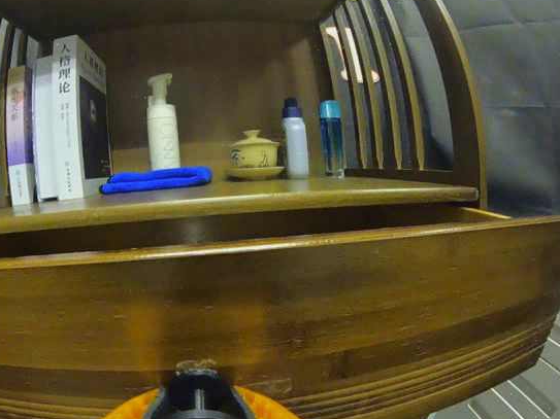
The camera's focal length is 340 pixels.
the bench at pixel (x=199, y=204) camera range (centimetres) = 23.6
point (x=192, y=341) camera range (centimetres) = 12.0
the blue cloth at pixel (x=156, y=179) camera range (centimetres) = 41.9
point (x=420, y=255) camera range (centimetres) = 13.9
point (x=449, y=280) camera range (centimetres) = 14.6
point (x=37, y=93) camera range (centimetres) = 34.7
